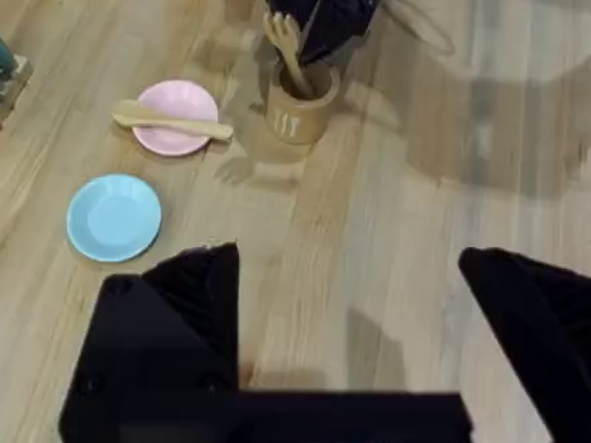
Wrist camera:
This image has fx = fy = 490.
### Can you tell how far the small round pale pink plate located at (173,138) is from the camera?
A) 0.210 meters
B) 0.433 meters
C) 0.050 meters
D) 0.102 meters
B) 0.433 meters

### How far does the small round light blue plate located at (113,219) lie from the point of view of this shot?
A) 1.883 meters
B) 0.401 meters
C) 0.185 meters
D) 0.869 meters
B) 0.401 meters

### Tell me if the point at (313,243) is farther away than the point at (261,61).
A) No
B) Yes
A) No

